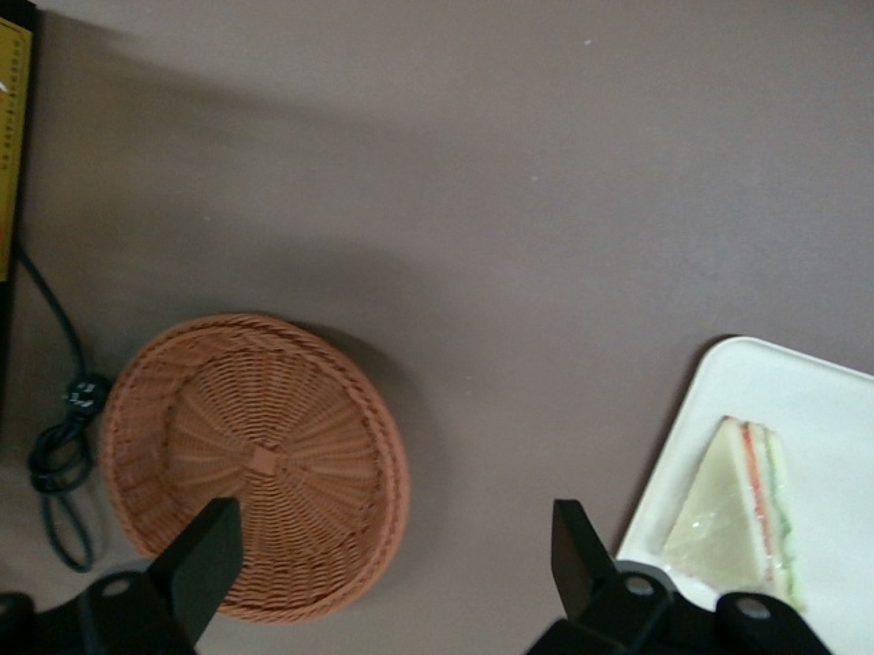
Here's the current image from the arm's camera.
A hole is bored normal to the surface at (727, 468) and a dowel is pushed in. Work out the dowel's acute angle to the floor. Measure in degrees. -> about 87 deg
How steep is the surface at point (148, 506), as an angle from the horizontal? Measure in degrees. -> about 58 deg
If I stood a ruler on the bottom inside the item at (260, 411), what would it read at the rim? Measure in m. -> about 0.047 m
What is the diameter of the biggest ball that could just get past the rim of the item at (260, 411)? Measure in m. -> about 0.269 m
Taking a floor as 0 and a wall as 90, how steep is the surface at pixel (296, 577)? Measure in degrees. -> about 45 deg
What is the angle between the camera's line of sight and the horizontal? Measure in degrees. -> about 78 deg
